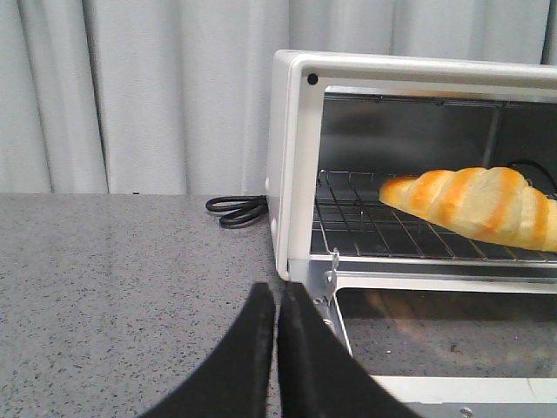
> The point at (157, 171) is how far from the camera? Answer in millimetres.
about 608 mm
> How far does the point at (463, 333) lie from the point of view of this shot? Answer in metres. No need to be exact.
about 0.34 m
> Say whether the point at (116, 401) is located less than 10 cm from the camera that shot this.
no
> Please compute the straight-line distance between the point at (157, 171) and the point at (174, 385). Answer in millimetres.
about 375 mm
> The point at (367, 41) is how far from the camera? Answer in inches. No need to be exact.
about 24 in
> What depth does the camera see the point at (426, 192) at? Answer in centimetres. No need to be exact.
about 35 cm
